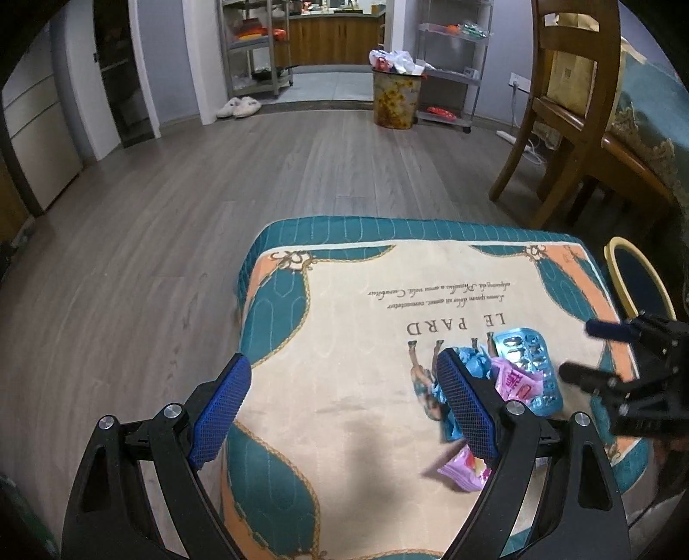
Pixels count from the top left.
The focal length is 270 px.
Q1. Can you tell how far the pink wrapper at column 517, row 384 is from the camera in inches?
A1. 7.1 inches

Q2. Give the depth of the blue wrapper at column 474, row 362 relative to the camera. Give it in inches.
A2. 7.6 inches

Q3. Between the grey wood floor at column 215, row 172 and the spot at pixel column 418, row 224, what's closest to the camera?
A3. the spot at pixel column 418, row 224

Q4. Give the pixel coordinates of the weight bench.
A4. can't see any weight bench

